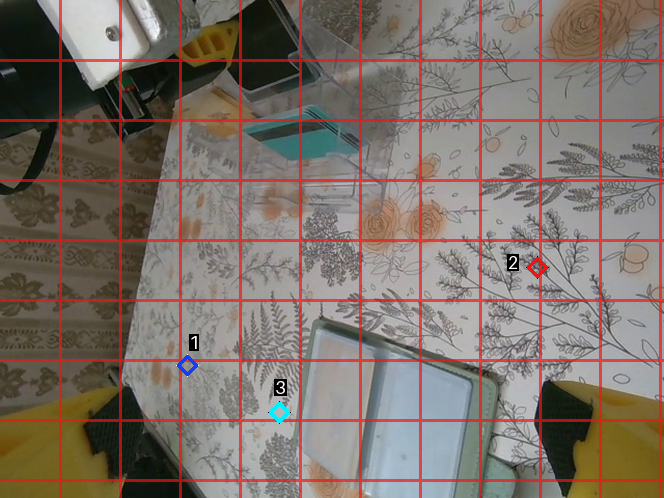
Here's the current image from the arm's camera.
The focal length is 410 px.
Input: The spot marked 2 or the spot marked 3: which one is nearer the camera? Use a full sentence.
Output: Between the spot marked 3 and the spot marked 2, the nearer to the camera turns out to be the spot marked 2.
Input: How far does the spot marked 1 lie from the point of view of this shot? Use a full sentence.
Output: The z-distance from the camera to the spot marked 1 is 500 millimeters.
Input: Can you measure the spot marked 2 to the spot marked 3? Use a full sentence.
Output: Measured in 3D, the distance from the spot marked 2 to the spot marked 3 is 252 millimeters.
